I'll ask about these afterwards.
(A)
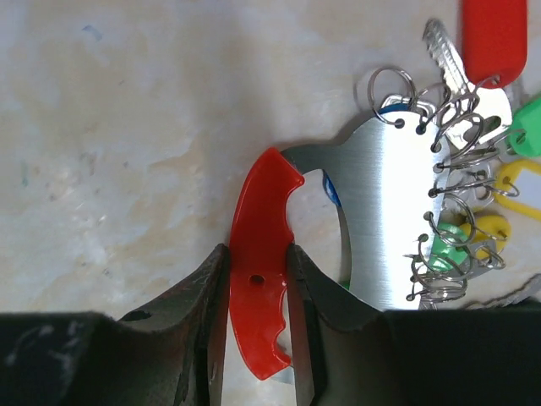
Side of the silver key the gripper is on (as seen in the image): left
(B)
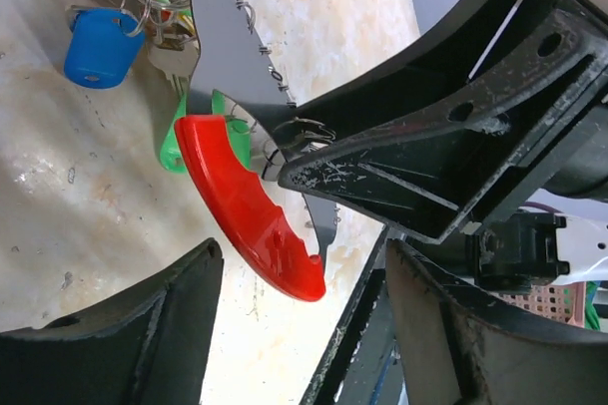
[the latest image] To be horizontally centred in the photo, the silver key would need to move right.
